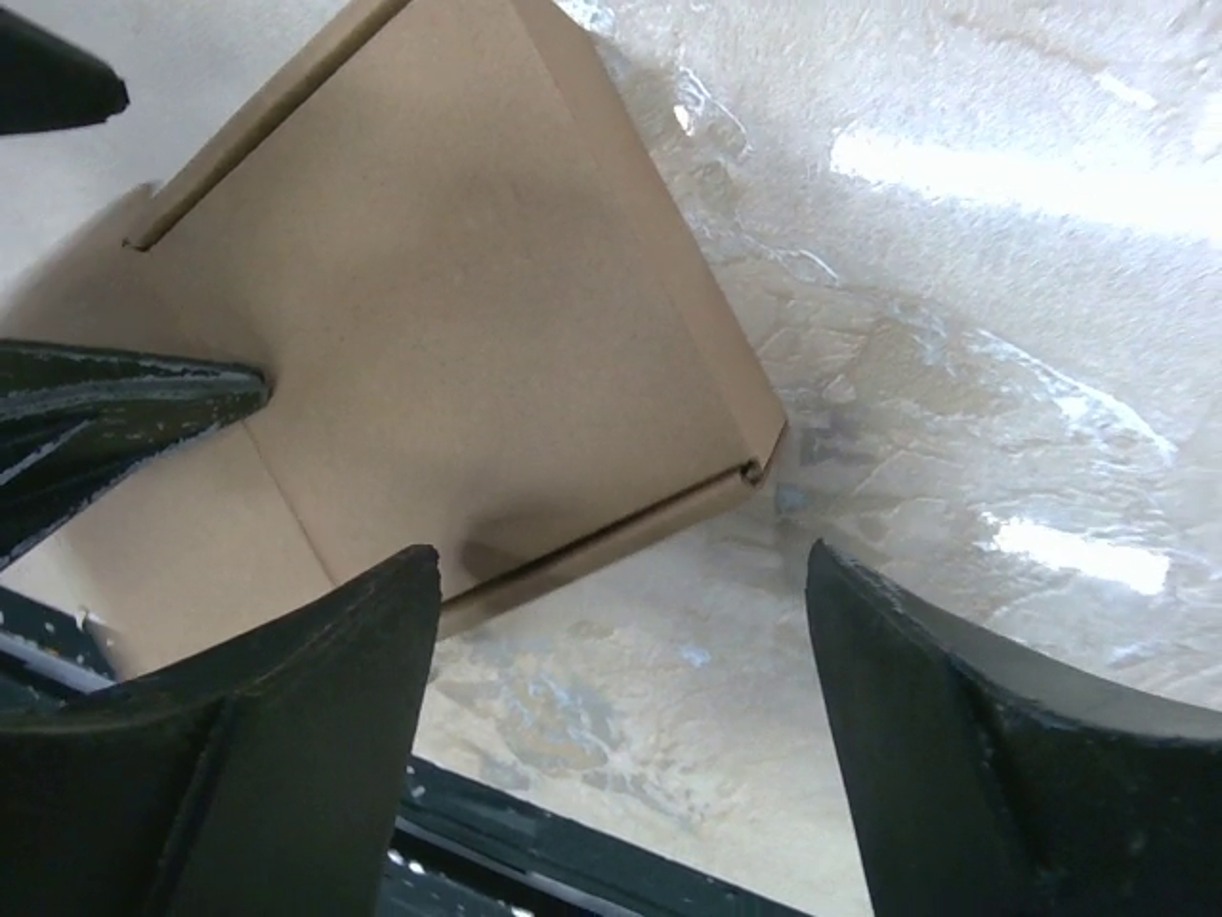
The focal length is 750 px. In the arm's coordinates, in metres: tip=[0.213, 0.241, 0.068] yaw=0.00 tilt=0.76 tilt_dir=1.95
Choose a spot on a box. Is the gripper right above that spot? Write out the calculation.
Box: pixel (430, 230)
Spot straight below the gripper: (619, 560)
Error right in the image: about -0.034 m
Error up in the image: about 0.063 m
Image right, in the arm's axes = (cos(yaw), sin(yaw)) = (cos(0.00), sin(0.00)) = (1.000, 0.000)
Image up, in the arm's axes = (-sin(yaw), cos(yaw)) = (0.000, 1.000)
Move = error right * image right + error up * image up = -0.034 * (1.000, 0.000) + 0.063 * (0.000, 1.000) = (-0.034, 0.063) m
Target = tip + move = (0.213, 0.241) + (-0.034, 0.063) = (0.179, 0.304) m
Length of the move = sqrt((-0.034)^2 + 0.063^2) = 0.072 m
Lined up (within 0.02 m)? 0.072 >= 0.02, so no
